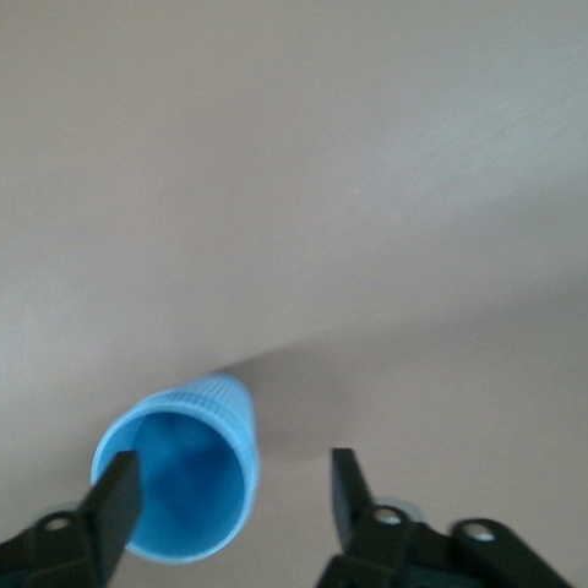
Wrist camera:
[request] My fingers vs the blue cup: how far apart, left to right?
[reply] 4.2 cm to the left
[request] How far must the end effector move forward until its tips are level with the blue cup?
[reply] 17.8 cm
